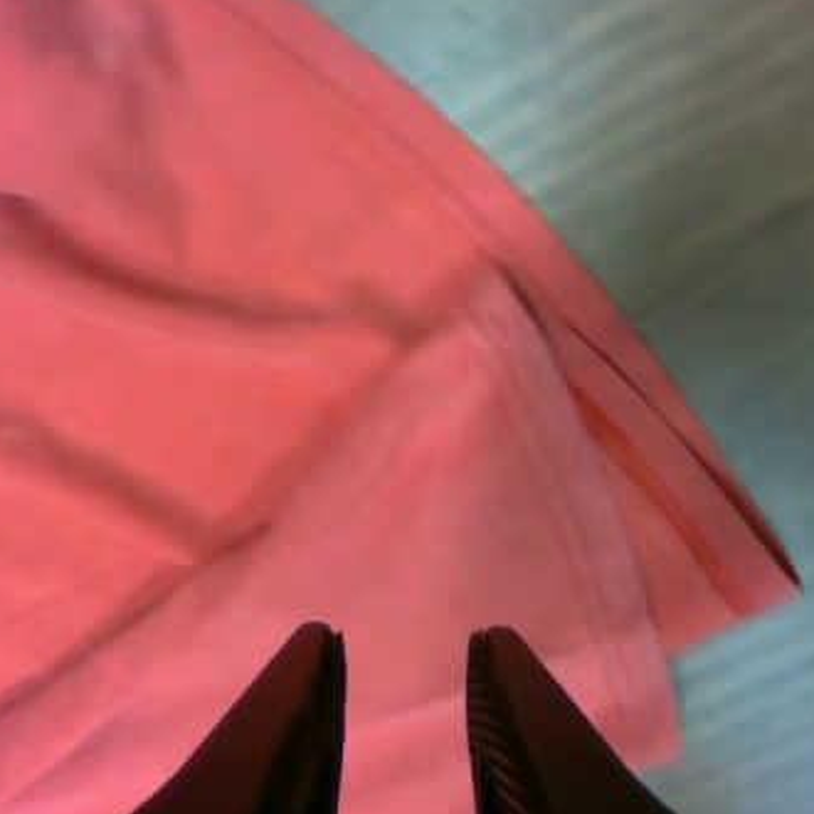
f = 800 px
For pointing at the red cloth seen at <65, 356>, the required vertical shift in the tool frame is down.
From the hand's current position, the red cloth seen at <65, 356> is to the left.
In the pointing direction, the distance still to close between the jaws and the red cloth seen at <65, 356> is 16 centimetres.
